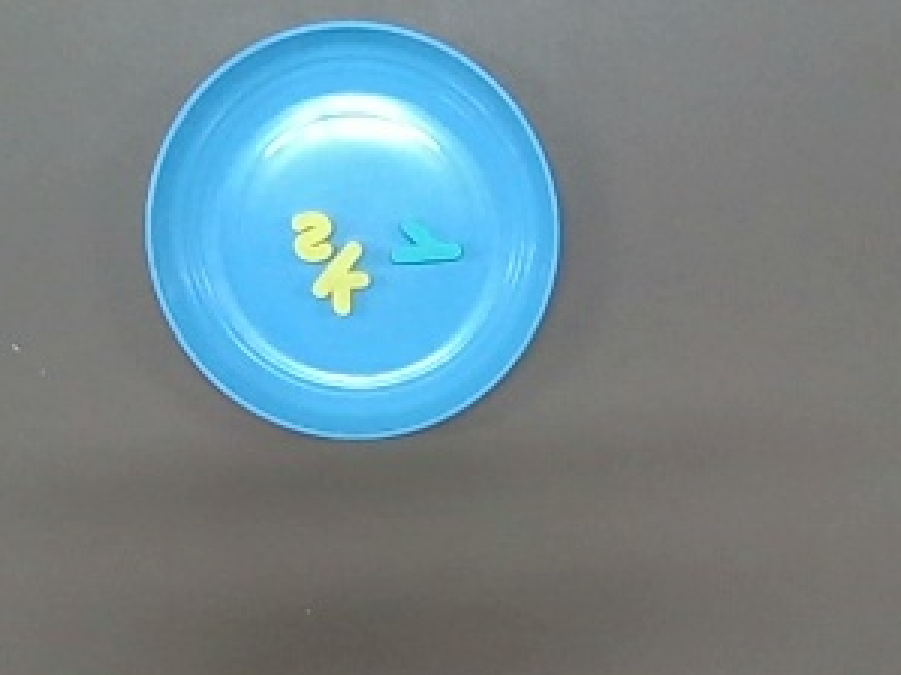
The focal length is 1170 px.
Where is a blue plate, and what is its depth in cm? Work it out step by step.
Location: (351, 194)
Edges: (352, 22), (352, 438)
Size in pixels = 438 - 22 = 416 px
Real size ≈ 19.9 cm
Depth = focal length × real size / size in pixels = 1170 × 19.9 / 416 = 56.0 cm
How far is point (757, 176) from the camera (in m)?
0.587
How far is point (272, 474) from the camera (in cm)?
61.1
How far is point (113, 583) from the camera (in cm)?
62.0
